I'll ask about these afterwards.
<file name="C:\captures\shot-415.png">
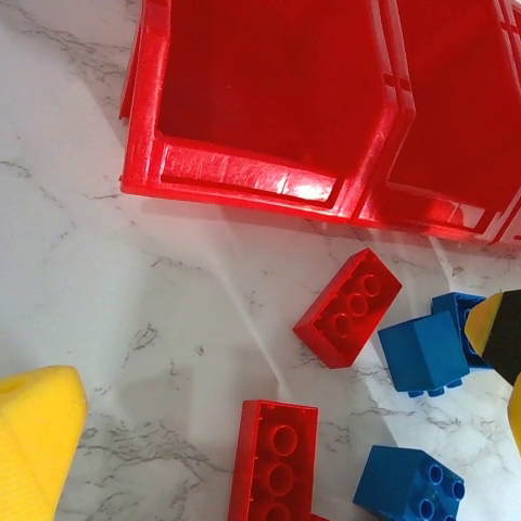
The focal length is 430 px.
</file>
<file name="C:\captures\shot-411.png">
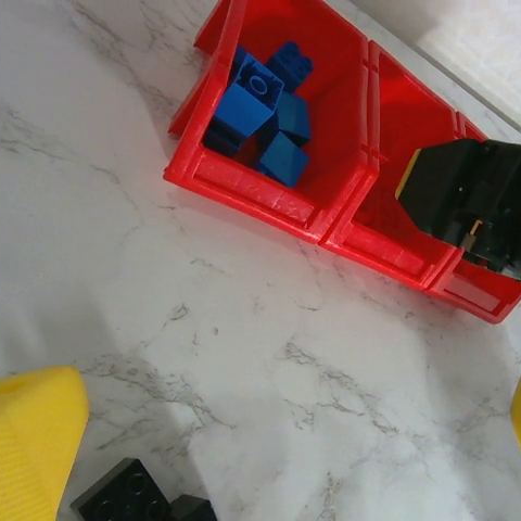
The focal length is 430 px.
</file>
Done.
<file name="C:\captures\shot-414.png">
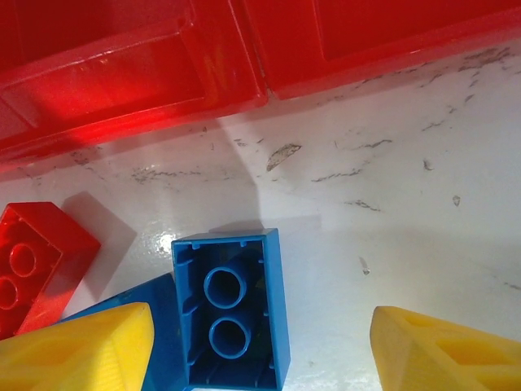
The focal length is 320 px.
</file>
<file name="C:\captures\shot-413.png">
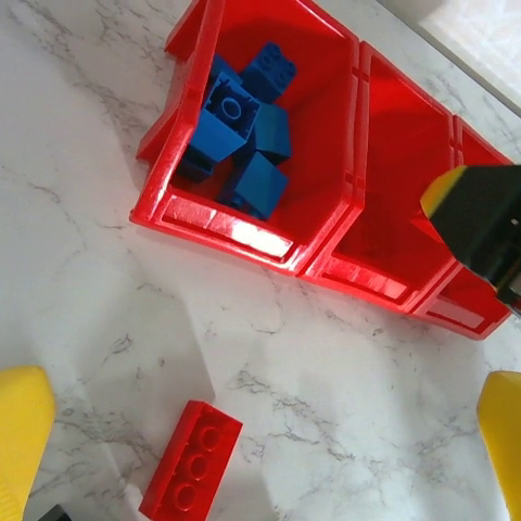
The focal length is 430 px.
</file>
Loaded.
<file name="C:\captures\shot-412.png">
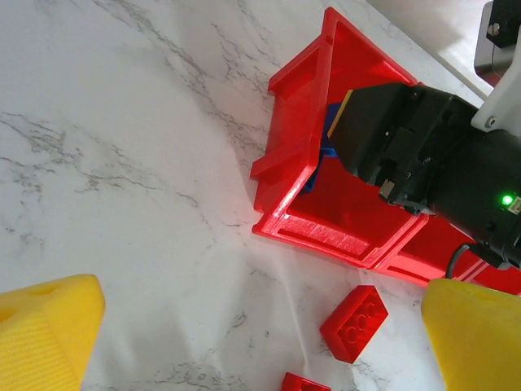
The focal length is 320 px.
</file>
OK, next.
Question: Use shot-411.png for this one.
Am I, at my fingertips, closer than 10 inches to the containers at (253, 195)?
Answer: yes

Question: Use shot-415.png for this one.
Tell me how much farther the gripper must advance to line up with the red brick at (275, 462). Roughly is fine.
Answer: around 2 inches

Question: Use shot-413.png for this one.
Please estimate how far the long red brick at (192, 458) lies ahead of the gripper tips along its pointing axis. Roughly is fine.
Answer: around 3 inches

